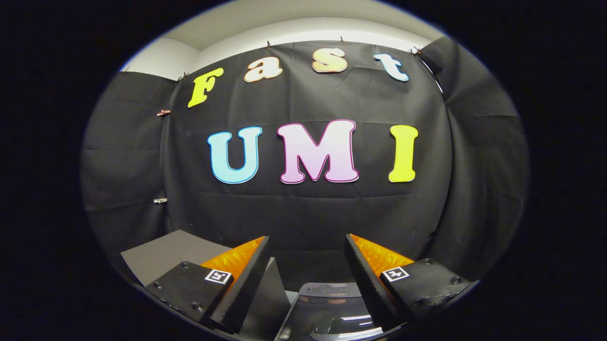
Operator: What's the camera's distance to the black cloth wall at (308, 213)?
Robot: It's roughly 55.2cm from the lens.
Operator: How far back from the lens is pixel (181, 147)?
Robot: Depth: 59.6cm.
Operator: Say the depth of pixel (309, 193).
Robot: 54.2cm or so.
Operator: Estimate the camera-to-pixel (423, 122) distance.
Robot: The camera is 44.3cm from pixel (423, 122).
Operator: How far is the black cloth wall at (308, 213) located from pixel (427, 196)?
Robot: My estimate is 47.2cm.
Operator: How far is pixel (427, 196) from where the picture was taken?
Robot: Depth: 47.0cm.
